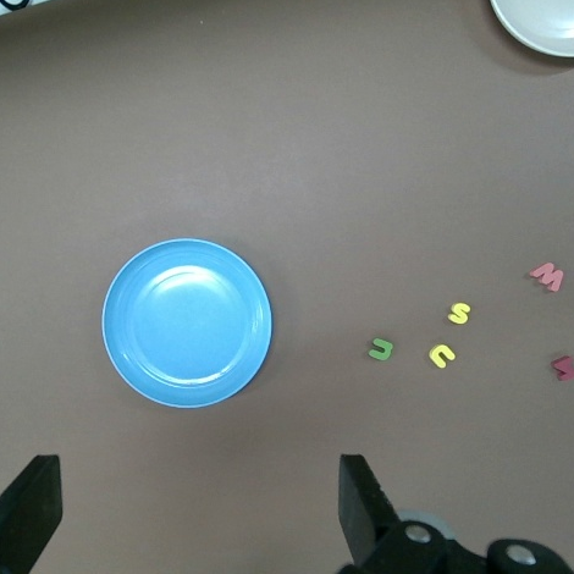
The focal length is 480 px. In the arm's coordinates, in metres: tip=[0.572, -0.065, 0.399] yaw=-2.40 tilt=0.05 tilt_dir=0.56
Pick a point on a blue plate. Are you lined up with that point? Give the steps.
Blue plate: at (187, 308)
Where the gripper would land: (241, 312)
Offset right in the picture ~ -0.065 m
Offset up in the picture ~ 0.005 m
Picture right, in the arm's axes = (cos(yaw), sin(yaw)) = (cos(-2.40), sin(-2.40)) = (-0.737, -0.675)
Picture up, in the arm's axes = (-sin(yaw), cos(yaw)) = (0.675, -0.737)
Move = offset right * picture right + offset up * picture up = -0.065 * (-0.737, -0.675) + 0.005 * (0.675, -0.737) = (0.051, 0.040) m
Goal = tip + move = (0.572, -0.065) + (0.051, 0.040) = (0.623, -0.025) m
Length of the move = sqrt(0.051**2 + 0.040**2) = 0.065 m
Lined up (within 0.02 m)? 0.065 >= 0.02, so no
